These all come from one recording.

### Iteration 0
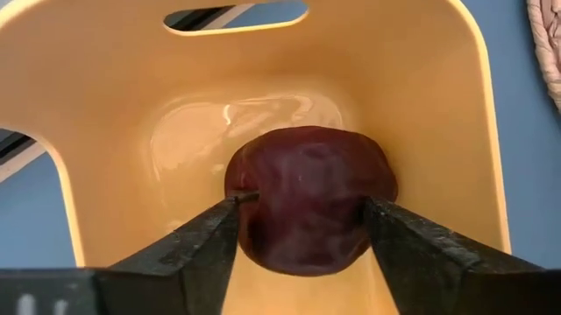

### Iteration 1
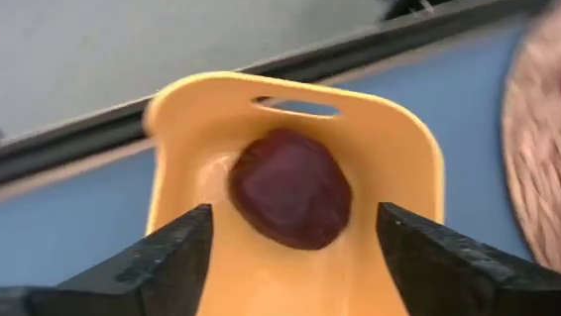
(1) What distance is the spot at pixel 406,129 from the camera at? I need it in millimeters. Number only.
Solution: 167
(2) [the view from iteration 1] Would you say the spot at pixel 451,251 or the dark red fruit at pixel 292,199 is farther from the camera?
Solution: dark red fruit at pixel 292,199
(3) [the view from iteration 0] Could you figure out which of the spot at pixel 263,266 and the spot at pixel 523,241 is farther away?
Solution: spot at pixel 523,241
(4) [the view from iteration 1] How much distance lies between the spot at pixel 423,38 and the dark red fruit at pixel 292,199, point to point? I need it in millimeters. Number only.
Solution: 182
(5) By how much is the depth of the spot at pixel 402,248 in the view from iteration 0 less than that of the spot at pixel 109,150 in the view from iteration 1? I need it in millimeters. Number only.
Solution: 127
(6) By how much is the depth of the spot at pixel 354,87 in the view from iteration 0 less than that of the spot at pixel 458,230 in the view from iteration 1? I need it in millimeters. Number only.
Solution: 102
